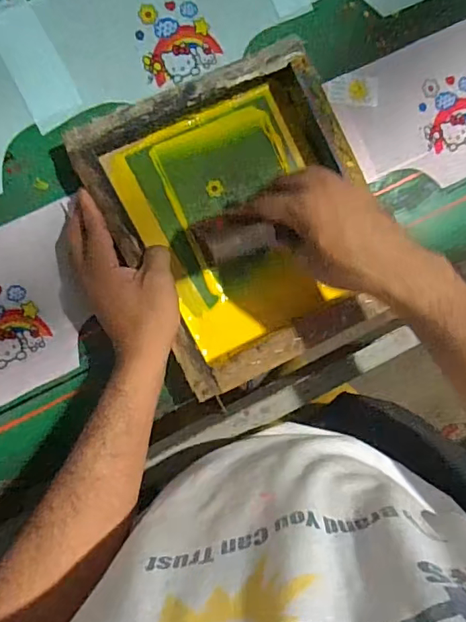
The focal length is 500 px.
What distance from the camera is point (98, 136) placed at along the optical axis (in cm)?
45.4

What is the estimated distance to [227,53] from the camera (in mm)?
498

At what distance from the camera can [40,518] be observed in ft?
1.212

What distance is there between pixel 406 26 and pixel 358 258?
0.317 meters

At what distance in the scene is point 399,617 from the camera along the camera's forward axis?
0.728 ft

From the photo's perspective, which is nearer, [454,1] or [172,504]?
[172,504]

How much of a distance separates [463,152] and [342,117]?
0.140m

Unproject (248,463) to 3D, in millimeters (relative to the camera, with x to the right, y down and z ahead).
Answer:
(12, 125, 410)

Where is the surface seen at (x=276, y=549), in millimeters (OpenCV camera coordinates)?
(25, 137, 286)

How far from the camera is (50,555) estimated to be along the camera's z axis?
352mm

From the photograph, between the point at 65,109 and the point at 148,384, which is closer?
the point at 148,384

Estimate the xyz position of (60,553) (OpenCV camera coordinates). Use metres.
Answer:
(-0.123, 0.173, 0.355)

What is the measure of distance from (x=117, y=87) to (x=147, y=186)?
0.099 metres

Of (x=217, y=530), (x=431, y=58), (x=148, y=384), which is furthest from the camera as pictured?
(x=431, y=58)

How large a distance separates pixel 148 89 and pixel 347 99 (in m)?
0.206

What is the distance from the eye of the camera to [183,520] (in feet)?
1.152

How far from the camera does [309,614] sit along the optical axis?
0.765ft

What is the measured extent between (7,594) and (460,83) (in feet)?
2.045

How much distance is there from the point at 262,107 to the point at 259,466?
350 millimetres

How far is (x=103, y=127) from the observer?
0.454m

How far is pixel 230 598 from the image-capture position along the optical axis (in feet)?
0.844

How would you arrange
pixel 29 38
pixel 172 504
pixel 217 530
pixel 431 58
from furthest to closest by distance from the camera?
pixel 431 58
pixel 29 38
pixel 172 504
pixel 217 530

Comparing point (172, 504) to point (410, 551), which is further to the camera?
point (172, 504)
